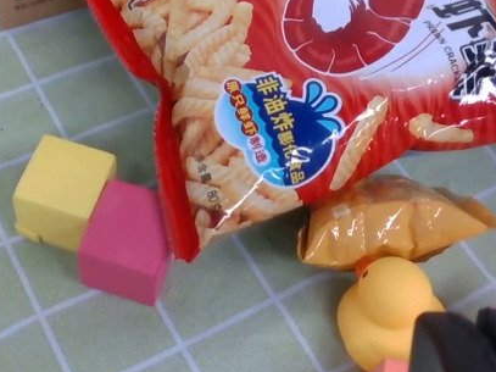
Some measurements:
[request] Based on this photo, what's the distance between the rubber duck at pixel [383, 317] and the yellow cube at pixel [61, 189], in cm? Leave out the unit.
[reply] 14.9
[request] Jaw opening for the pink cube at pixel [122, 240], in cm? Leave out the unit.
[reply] 3.8
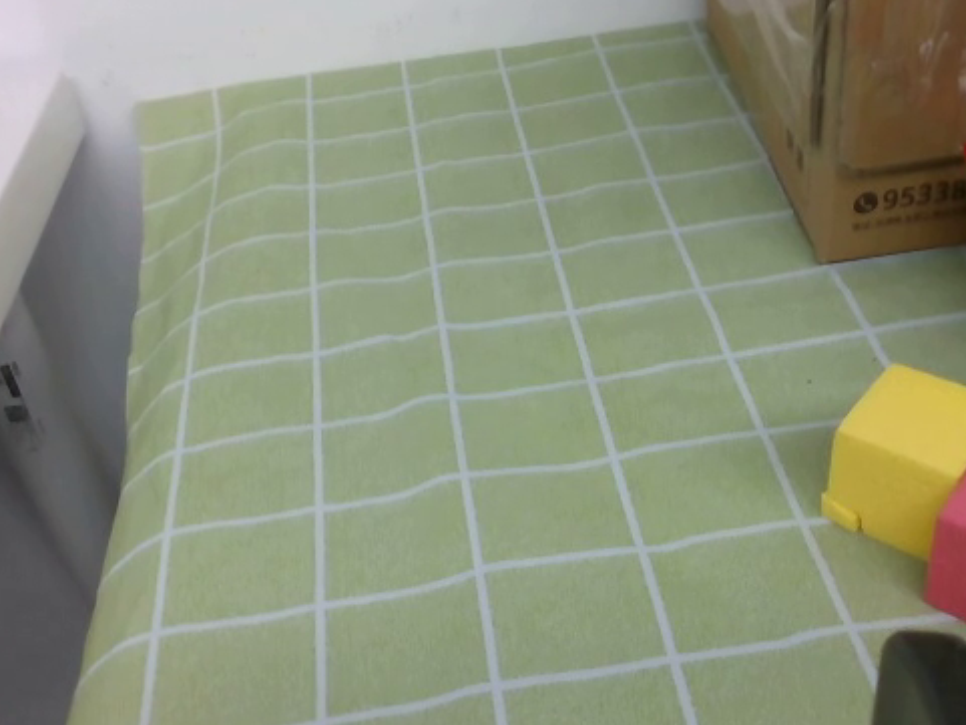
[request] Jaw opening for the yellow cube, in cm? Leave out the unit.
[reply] 3.5
